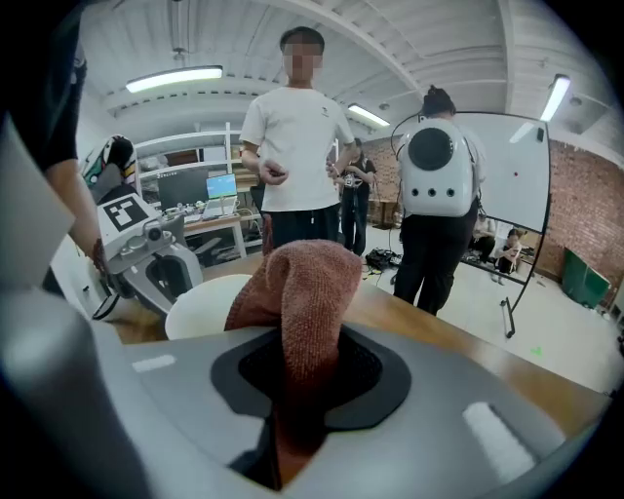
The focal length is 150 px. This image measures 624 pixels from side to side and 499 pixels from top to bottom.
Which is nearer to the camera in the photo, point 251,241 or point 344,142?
point 344,142

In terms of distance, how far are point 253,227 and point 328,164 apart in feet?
7.213

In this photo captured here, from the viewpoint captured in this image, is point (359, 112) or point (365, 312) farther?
point (359, 112)

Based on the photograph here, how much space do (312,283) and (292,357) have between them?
47mm

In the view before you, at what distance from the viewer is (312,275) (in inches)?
3.07

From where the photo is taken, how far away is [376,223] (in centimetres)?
396.0

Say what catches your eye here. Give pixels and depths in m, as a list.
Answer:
- reddish-brown cloth (300, 283): 0.078 m

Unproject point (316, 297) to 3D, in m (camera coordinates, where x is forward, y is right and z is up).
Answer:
(0.076, 0.001, -0.027)

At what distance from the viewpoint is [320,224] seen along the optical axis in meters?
0.695

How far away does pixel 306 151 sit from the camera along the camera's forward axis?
21.58 inches

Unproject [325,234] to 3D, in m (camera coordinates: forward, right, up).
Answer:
(0.707, 0.053, 0.059)

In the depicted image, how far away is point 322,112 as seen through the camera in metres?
0.509

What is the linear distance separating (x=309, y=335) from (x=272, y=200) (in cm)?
60.2

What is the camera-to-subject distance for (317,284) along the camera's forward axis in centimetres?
7.7

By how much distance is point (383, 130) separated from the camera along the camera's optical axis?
125.63 inches

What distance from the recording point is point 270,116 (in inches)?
18.93

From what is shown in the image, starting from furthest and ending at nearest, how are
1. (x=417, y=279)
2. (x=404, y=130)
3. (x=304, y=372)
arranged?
(x=404, y=130), (x=417, y=279), (x=304, y=372)

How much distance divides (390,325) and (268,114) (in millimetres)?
791
